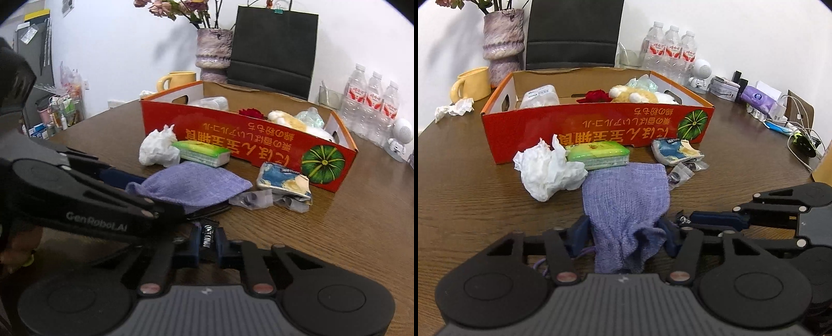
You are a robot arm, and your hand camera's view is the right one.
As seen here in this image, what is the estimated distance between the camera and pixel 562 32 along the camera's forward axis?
401 mm

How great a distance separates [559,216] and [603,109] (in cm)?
12.6

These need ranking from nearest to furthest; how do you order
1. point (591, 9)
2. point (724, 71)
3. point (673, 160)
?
point (673, 160) < point (591, 9) < point (724, 71)

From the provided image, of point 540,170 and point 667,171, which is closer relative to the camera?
point 540,170

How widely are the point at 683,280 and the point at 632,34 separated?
702mm

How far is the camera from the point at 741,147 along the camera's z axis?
353 millimetres

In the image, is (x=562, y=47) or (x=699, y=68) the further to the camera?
(x=699, y=68)

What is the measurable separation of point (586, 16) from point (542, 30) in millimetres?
125

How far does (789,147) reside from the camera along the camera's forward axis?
44.7 cm

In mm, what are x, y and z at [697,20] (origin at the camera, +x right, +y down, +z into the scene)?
(274, -573, 519)

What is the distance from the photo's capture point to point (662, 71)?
0.616m

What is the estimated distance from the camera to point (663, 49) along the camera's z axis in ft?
1.787

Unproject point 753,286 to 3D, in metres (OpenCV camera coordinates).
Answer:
(0.043, 0.037, 0.045)

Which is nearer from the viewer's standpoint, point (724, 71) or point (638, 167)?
point (638, 167)

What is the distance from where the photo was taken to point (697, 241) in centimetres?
8.6

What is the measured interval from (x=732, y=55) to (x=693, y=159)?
72.6 cm

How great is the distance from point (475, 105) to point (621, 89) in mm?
359

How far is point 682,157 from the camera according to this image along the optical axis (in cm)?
24.4

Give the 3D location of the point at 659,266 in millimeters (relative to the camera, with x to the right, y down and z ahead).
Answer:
(29, 78, 147)

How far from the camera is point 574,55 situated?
45.3 centimetres

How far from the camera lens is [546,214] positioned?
0.172 m

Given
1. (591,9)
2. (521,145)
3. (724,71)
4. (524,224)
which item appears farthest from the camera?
(724,71)

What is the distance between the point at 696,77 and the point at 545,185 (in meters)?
0.699
